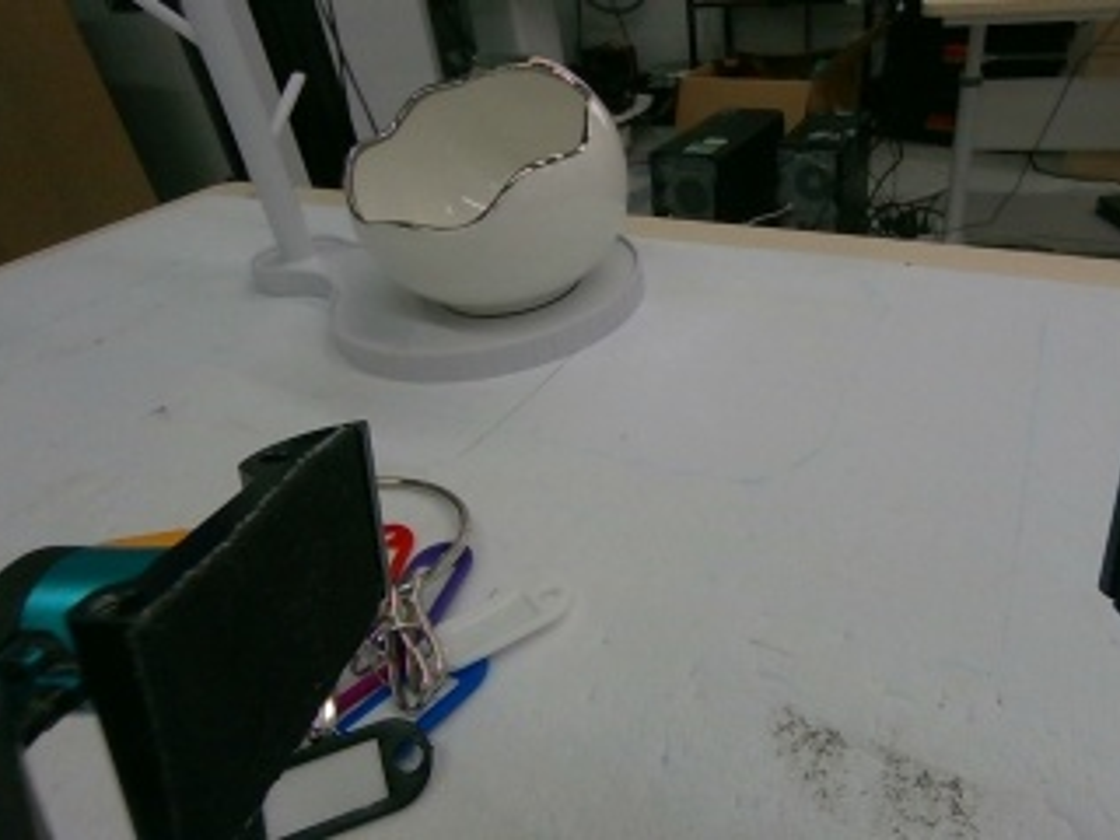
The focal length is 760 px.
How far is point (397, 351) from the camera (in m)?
0.356
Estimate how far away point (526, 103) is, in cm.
38.1
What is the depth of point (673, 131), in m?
2.993
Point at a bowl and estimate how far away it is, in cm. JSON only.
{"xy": [453, 180], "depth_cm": 40.9}
